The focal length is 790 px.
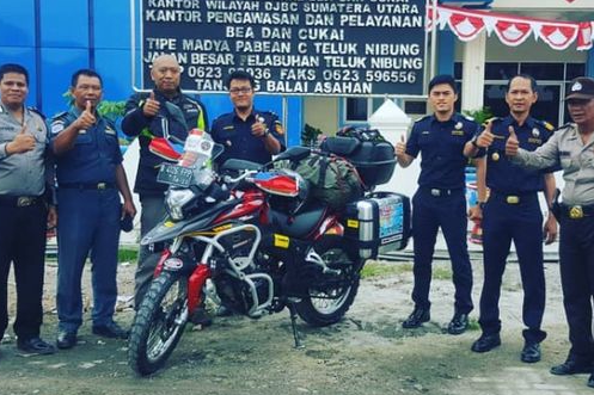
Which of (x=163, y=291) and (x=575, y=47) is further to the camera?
(x=575, y=47)

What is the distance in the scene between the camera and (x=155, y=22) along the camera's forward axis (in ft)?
29.8

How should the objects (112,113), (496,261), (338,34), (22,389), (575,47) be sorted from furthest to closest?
(575,47) → (112,113) → (338,34) → (496,261) → (22,389)

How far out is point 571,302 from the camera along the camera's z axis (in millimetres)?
4792

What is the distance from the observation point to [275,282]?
5257 millimetres

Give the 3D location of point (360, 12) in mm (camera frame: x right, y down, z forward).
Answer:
(733, -2143, 9150)

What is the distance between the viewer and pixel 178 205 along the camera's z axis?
462 cm

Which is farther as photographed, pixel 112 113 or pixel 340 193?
pixel 112 113

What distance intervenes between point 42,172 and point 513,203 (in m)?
3.04

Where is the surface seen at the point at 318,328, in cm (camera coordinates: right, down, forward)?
(16, 96, 578)

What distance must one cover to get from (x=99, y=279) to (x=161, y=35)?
4.29 metres

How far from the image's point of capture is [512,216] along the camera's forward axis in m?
5.15

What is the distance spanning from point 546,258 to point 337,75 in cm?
315

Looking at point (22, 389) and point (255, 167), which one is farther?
point (255, 167)

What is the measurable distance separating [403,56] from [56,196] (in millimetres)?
5004

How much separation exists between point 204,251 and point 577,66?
1533 cm

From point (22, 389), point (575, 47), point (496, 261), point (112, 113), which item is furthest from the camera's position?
point (575, 47)

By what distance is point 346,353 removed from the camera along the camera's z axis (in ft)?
17.0

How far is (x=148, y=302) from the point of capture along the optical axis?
14.6 feet

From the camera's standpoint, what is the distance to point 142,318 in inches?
175

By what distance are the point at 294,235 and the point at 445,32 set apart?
38.7 ft

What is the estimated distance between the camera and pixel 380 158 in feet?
19.2

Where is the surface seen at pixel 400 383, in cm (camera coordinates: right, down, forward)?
(61, 109, 460)
